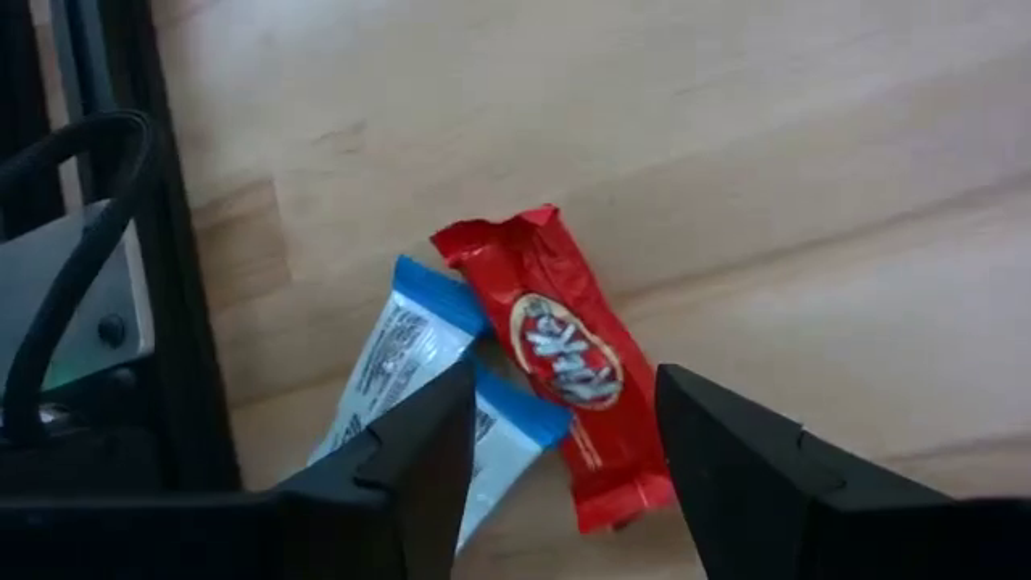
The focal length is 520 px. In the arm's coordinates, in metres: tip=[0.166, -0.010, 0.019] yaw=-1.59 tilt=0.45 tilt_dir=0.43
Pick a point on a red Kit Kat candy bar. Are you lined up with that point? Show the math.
Red Kit Kat candy bar: at (517, 256)
Spot straight below the gripper: (578, 375)
Gap right in the image ≈ -0.015 m
Gap up in the image ≈ 0.030 m
Image right, in the arm's axes = (cos(yaw), sin(yaw)) = (cos(-1.59), sin(-1.59)) = (-0.019, -1.000)
Image up, in the arm's axes = (-sin(yaw), cos(yaw)) = (1.000, -0.019)
Move = gap right × image right + gap up × image up = -0.015 × (-0.019, -1.000) + 0.030 × (1.000, -0.019) = (0.030, 0.014) m
Goal = tip + move = (0.166, -0.010) + (0.030, 0.014) = (0.196, 0.004) m
Distance to move = √(0.030² + 0.014²) = 0.033 m
Lined up (within 0.02 m)? 0.033 ≥ 0.02, so no
